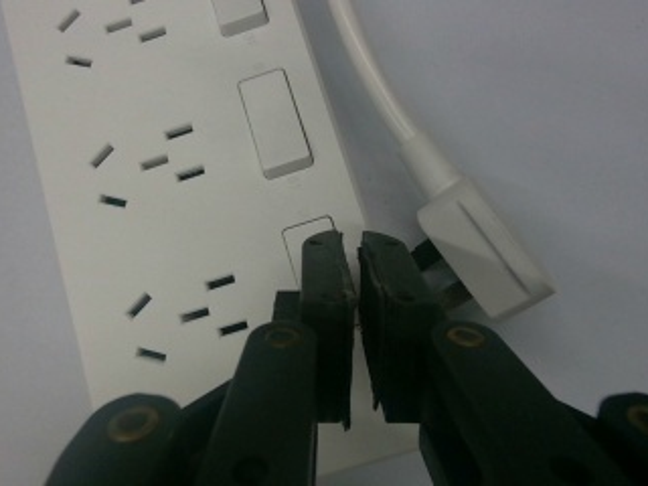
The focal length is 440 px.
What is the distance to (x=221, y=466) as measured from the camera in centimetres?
4.8

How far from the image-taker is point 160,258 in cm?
11.9

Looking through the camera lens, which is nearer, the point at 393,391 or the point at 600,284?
the point at 393,391

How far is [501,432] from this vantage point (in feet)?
0.171

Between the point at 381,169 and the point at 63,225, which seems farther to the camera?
the point at 381,169

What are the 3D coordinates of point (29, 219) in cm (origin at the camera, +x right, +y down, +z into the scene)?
(-10.2, -0.8, 14.8)

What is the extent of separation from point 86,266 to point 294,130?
6.9 centimetres

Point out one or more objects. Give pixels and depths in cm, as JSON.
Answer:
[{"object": "white power strip", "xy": [187, 203], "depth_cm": 12.0}]

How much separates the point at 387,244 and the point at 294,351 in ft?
0.119

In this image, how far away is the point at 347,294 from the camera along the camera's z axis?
0.249ft

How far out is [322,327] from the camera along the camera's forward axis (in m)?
0.074

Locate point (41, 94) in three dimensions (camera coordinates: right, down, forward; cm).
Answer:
(-8.3, -4.4, 12.7)

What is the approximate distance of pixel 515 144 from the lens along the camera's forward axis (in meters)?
0.143

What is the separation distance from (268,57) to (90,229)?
7.0cm

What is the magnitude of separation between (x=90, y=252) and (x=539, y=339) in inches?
5.31

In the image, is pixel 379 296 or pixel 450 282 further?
pixel 450 282

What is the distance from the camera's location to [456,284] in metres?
0.117

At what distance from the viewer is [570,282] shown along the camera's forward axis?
0.453 feet
